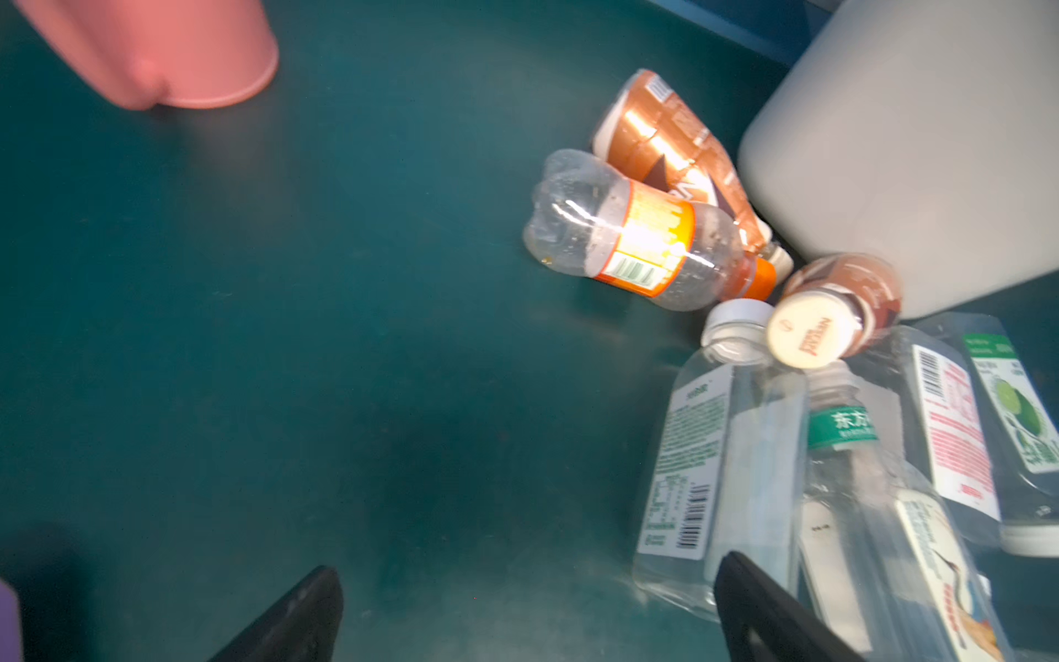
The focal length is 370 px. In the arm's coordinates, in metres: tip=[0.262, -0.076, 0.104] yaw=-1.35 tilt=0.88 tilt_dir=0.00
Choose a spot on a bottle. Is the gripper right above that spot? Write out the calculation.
Bottle: pixel (729, 465)
Going straight down, the gripper lands at: (468, 548)
Offset right in the picture ≈ 0.105 m
Offset up in the picture ≈ 0.031 m
Picture right, in the arm's axes = (cos(yaw), sin(yaw)) = (cos(-1.35), sin(-1.35)) = (0.219, -0.976)
Picture up, in the arm's axes = (-sin(yaw), cos(yaw)) = (0.976, 0.219)
Move = offset right × picture right + offset up × picture up = 0.105 × (0.219, -0.976) + 0.031 × (0.976, 0.219) = (0.053, -0.096) m
Goal = tip + move = (0.262, -0.076) + (0.053, -0.096) = (0.315, -0.172) m
Length of the move = √(0.053² + (-0.096)²) = 0.110 m
Lined up (within 0.02 m)? 0.110 ≥ 0.02, so no
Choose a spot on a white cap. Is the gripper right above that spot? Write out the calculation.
White cap: pixel (814, 325)
Going straight down, the gripper lands at: (468, 548)
Offset right in the picture ≈ 0.140 m
Offset up in the picture ≈ 0.086 m
Picture right, in the arm's axes = (cos(yaw), sin(yaw)) = (cos(-1.35), sin(-1.35)) = (0.219, -0.976)
Picture up, in the arm's axes = (-sin(yaw), cos(yaw)) = (0.976, 0.219)
Move = offset right × picture right + offset up × picture up = 0.140 × (0.219, -0.976) + 0.086 × (0.976, 0.219) = (0.115, -0.118) m
Goal = tip + move = (0.262, -0.076) + (0.115, -0.118) = (0.377, -0.194) m
Length of the move = √(0.115² + (-0.118)²) = 0.165 m
Lined up (within 0.02 m)? 0.165 ≥ 0.02, so no
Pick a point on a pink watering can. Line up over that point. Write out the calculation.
Pink watering can: pixel (189, 53)
Going straight down, the gripper lands at: (468, 548)
Offset right in the picture ≈ -0.161 m
Offset up in the picture ≈ 0.226 m
Picture right, in the arm's axes = (cos(yaw), sin(yaw)) = (cos(-1.35), sin(-1.35)) = (0.219, -0.976)
Picture up, in the arm's axes = (-sin(yaw), cos(yaw)) = (0.976, 0.219)
Move = offset right × picture right + offset up × picture up = -0.161 × (0.219, -0.976) + 0.226 × (0.976, 0.219) = (0.185, 0.207) m
Goal = tip + move = (0.262, -0.076) + (0.185, 0.207) = (0.447, 0.131) m
Length of the move = √(0.185² + 0.207²) = 0.278 m
Already lined up (within 0.02 m)? 0.278 ≥ 0.02, so no
